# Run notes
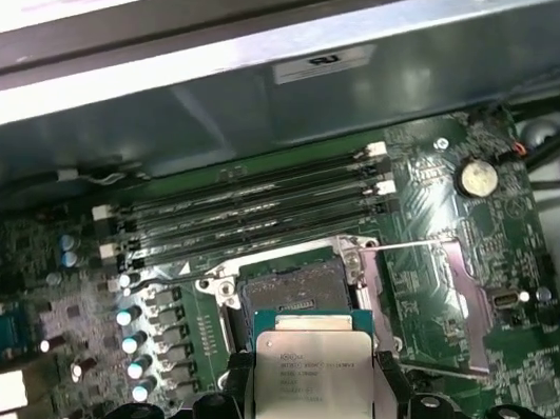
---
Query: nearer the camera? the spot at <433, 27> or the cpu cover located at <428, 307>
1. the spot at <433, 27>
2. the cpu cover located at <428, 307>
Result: 1
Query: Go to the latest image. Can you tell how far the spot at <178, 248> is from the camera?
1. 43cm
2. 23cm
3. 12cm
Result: 2
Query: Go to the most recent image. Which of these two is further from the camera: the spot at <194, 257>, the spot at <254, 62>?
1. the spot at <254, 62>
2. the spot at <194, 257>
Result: 2
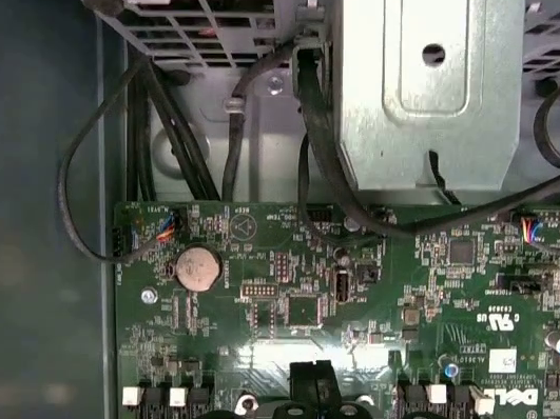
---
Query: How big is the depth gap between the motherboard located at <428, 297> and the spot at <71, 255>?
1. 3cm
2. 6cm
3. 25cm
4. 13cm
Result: 1
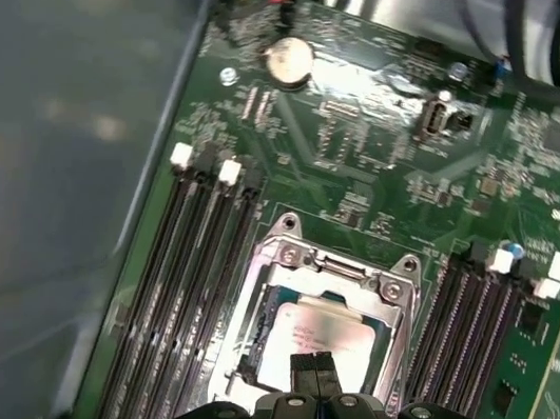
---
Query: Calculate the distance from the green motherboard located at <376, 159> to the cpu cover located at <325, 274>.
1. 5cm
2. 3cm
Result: 1
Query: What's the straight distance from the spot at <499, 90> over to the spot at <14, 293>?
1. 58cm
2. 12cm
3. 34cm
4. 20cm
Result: 4
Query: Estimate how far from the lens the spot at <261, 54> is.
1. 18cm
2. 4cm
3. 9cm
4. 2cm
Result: 1
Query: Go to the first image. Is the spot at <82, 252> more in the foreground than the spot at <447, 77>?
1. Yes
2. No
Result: 2
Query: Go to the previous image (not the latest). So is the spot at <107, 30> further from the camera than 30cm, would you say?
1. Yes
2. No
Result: 2
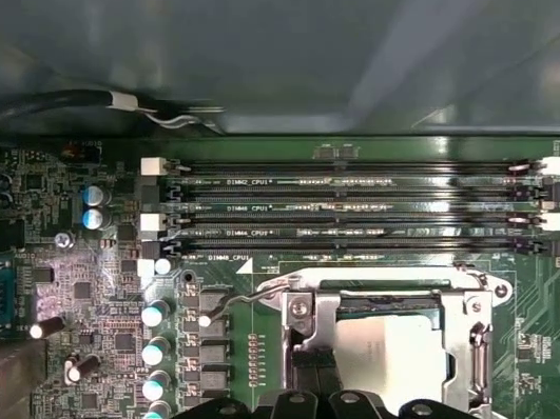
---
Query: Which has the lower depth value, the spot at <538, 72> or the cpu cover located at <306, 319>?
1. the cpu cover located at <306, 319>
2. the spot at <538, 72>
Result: 2
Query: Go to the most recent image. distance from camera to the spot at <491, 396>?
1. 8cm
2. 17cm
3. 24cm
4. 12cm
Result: 2
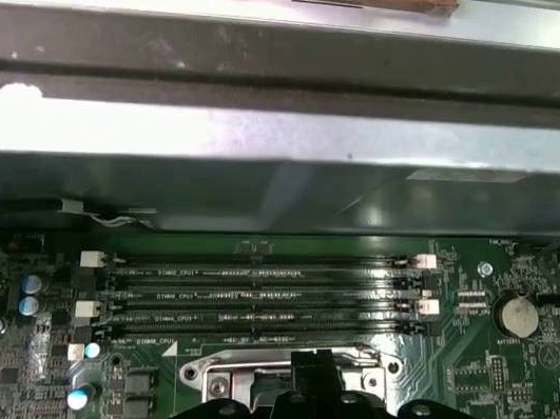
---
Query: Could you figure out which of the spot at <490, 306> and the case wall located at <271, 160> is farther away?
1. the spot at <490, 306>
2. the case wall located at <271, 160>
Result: 1
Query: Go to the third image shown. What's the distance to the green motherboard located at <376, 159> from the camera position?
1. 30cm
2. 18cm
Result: 2
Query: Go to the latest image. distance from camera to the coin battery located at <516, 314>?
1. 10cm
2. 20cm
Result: 2
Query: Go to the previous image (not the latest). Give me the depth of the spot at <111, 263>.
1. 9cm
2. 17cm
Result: 2
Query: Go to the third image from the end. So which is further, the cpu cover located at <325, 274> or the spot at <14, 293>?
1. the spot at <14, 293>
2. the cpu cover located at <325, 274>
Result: 2
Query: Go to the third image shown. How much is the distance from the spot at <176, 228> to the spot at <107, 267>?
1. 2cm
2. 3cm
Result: 2
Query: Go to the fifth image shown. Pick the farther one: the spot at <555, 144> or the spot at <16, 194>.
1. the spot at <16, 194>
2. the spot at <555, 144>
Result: 1
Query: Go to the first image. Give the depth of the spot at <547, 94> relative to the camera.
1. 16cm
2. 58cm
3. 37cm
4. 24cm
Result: 4
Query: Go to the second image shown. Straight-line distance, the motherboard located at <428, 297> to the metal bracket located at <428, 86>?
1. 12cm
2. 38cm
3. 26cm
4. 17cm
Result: 1
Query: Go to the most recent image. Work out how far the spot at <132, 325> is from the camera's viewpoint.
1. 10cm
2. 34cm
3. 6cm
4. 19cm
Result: 4
